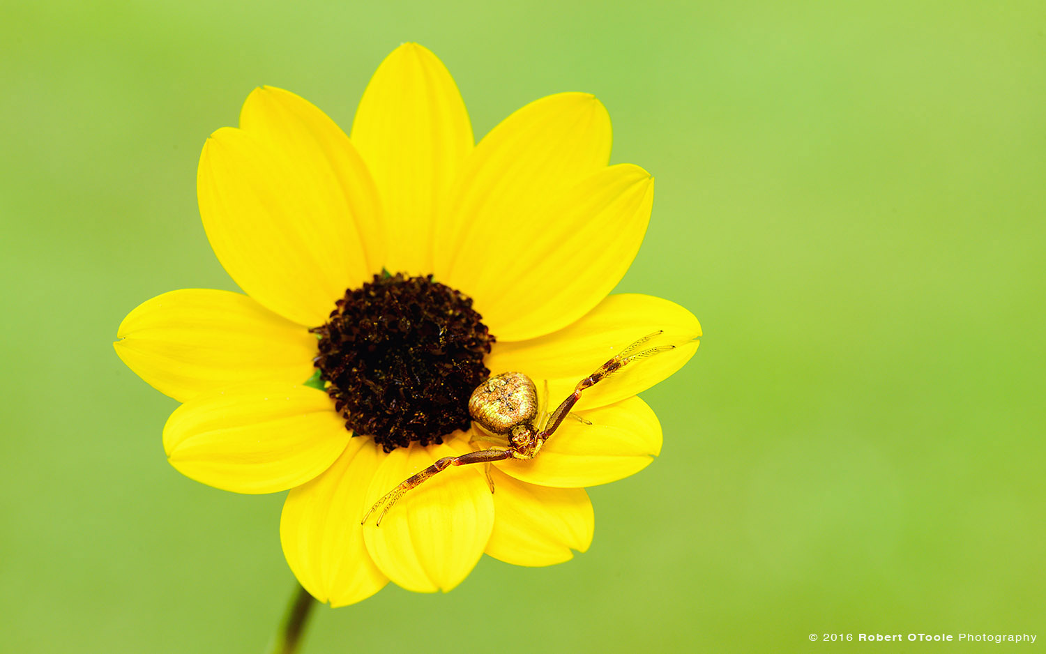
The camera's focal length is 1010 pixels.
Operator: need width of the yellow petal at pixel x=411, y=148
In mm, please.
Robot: 10 mm
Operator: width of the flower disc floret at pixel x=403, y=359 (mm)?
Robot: 16 mm
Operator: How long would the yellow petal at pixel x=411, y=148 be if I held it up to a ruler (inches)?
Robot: 0.8 in
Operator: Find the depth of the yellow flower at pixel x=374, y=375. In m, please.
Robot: 0.089 m
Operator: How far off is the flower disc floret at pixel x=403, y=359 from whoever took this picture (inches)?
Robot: 3.5 in
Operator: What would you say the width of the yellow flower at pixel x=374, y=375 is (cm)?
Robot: 4.5 cm
